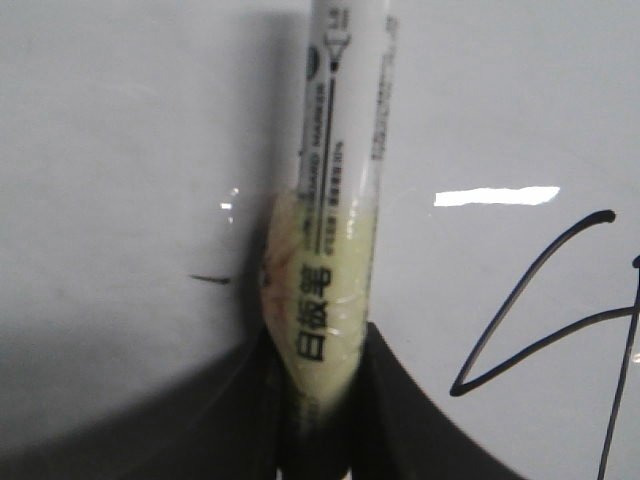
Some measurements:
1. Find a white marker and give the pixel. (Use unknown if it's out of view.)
[336, 200]
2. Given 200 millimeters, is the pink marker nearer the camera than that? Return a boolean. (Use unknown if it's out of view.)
unknown
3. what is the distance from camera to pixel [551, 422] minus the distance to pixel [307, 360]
67 millimeters more distance.
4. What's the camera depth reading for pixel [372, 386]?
About 86 millimeters from the camera.
